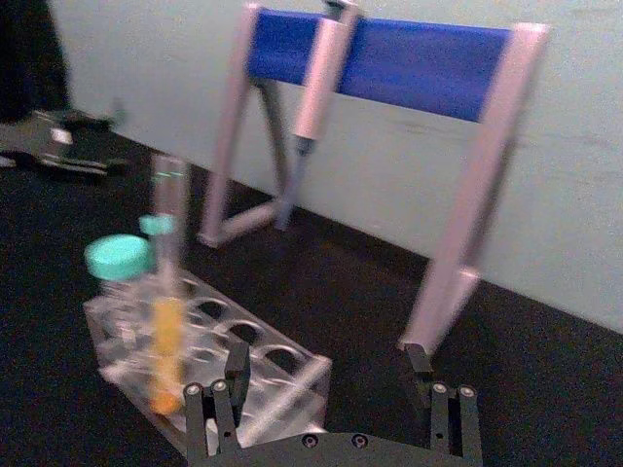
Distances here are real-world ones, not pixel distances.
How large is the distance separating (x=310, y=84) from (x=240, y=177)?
35.6cm

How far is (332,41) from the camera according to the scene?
32.6cm

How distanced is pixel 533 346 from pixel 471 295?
8.3cm

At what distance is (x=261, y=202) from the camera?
0.612m

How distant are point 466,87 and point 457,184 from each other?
0.175 metres

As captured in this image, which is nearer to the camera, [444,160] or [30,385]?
[30,385]

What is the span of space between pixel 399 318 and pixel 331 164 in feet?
0.817

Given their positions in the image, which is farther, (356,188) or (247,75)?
(356,188)

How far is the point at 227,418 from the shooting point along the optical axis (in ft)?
0.404

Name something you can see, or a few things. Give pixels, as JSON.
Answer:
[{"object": "test tube", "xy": [167, 195]}]

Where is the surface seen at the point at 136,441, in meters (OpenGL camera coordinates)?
(-0.119, -0.143, -0.262)

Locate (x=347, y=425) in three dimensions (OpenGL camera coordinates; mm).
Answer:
(29, -146, -291)

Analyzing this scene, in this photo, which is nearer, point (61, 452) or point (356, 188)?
point (61, 452)

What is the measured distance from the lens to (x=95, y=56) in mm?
793

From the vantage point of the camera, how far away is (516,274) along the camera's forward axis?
17.66 inches

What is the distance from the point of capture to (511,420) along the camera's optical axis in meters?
0.301

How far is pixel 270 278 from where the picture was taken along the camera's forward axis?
43.8 cm

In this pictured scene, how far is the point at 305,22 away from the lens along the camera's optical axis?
372 mm
